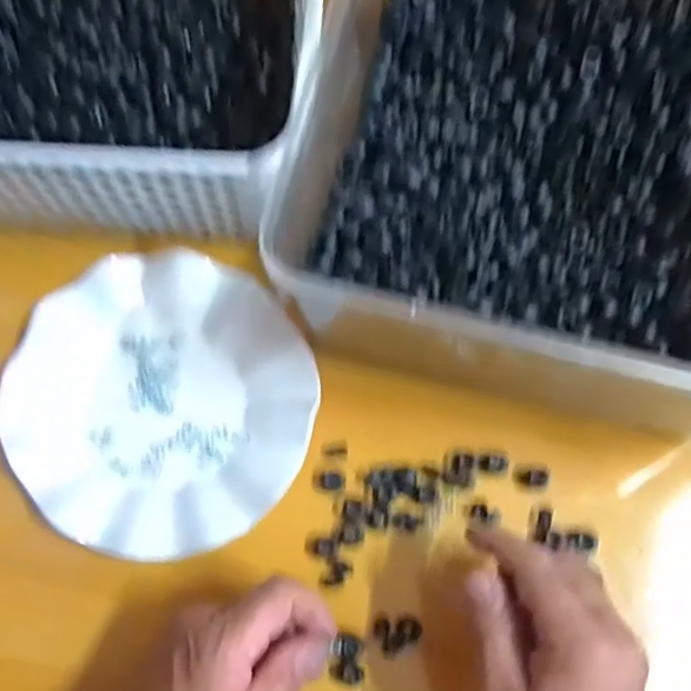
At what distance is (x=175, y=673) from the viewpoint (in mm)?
292

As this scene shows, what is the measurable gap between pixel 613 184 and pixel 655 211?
1.20 inches

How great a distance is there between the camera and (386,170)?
1.350 feet

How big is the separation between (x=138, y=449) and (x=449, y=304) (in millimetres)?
207

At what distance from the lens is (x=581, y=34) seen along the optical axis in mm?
460

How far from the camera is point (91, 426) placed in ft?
1.323

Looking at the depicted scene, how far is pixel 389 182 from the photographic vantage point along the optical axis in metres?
0.408

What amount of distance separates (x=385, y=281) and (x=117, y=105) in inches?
8.00

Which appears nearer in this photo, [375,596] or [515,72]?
[375,596]

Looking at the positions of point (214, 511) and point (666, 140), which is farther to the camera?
point (666, 140)

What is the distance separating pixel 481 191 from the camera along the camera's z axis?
433 millimetres

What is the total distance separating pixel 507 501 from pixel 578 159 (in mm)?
224

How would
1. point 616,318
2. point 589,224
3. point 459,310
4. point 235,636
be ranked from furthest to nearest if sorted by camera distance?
point 589,224
point 616,318
point 459,310
point 235,636

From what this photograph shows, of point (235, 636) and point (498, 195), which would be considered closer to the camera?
point (235, 636)

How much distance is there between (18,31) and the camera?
0.438 metres

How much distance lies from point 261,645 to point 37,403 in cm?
20.4

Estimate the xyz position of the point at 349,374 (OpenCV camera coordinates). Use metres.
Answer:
(0.001, 0.020, 0.417)

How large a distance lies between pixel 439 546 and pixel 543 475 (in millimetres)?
76

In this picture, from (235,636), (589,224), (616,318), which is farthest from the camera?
(589,224)

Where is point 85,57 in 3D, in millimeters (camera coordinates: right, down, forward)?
(-163, -175, 431)

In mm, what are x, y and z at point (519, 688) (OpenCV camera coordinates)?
(81, 162, 305)

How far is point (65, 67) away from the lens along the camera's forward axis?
42.8 cm

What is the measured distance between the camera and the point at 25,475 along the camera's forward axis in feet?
1.229
